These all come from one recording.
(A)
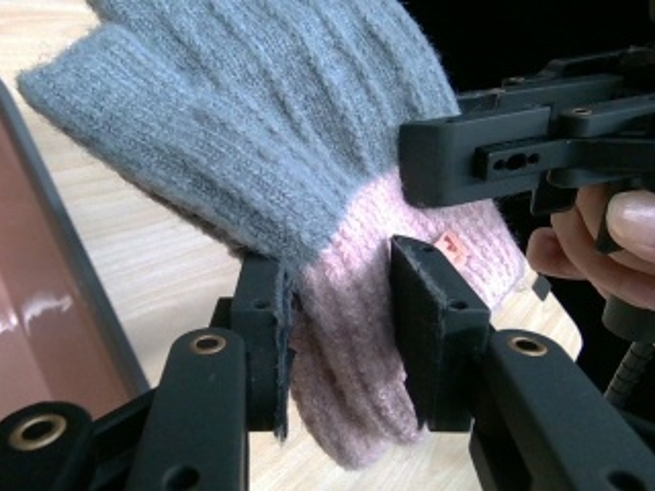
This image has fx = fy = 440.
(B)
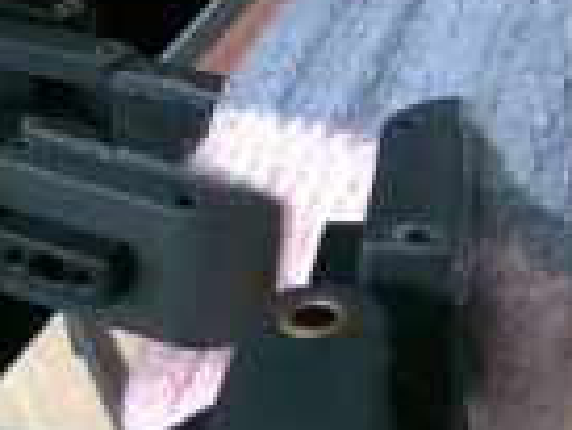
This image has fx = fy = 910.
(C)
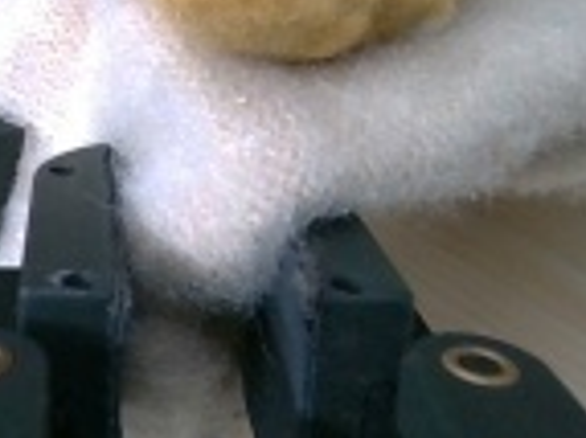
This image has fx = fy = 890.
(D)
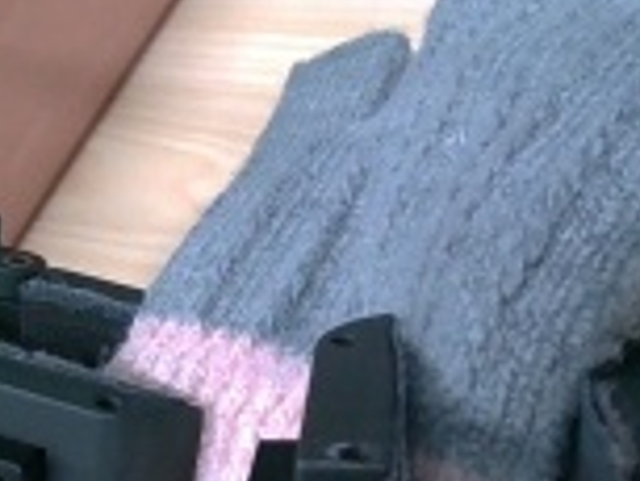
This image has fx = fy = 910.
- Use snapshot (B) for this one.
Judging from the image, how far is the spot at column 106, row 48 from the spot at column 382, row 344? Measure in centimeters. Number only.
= 12.0
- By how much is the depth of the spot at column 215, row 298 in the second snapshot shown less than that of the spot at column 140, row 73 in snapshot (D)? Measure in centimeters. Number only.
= 25.7
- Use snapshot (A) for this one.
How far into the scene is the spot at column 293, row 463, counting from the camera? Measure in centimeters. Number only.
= 26.3
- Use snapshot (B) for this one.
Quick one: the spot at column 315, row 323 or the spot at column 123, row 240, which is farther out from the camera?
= spot at column 123, row 240
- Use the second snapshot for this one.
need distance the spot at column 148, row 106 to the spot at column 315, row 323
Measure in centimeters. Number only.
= 9.7
